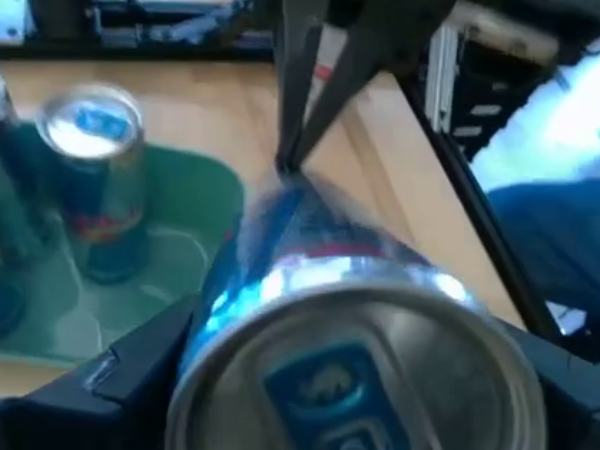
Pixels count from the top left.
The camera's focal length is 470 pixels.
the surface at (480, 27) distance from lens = 192 millimetres.
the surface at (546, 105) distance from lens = 2107 millimetres.
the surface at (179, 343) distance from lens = 76 millimetres.
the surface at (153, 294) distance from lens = 331 millimetres.
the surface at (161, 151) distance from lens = 315 millimetres.
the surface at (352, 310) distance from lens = 74 millimetres.
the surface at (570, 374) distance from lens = 68 millimetres.
